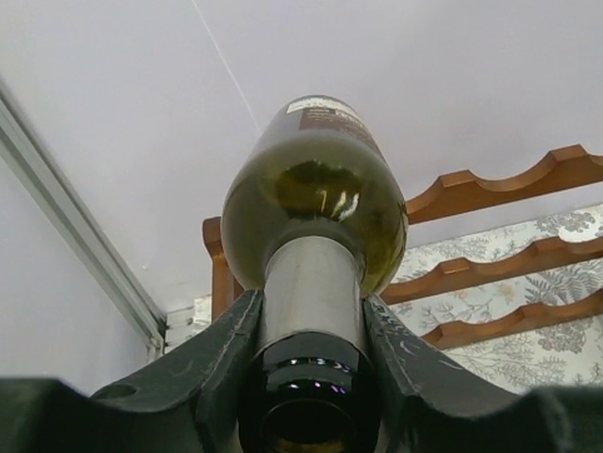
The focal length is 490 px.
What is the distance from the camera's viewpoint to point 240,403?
102 millimetres

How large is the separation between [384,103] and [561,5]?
0.653 ft

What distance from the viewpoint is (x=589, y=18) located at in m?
0.500

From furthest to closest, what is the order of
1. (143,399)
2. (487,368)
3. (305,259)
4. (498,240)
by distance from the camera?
(498,240) > (487,368) > (305,259) > (143,399)

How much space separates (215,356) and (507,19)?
513 millimetres

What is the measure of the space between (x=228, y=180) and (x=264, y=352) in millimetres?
490

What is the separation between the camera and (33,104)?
487 mm

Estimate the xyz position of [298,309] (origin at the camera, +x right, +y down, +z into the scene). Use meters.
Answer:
(-0.001, 0.020, 0.116)

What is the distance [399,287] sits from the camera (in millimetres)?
496

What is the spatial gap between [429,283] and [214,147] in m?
0.274

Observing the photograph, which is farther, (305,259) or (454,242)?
(454,242)

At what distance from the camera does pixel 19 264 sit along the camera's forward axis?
47.5 centimetres

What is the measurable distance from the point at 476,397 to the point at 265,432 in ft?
0.147

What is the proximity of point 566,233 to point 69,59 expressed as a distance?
0.646 metres

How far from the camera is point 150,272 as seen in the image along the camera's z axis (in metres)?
0.667

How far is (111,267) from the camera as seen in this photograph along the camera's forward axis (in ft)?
2.049

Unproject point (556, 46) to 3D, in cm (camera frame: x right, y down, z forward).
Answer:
(27.4, -19.3, 51.8)

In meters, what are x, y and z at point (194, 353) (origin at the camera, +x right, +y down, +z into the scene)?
(-0.021, 0.025, 0.094)

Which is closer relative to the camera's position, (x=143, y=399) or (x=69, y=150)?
(x=143, y=399)

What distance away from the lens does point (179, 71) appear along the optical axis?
0.483 meters

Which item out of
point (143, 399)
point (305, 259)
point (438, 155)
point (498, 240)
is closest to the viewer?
point (143, 399)

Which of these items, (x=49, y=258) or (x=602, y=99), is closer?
(x=49, y=258)

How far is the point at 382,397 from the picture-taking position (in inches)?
4.03
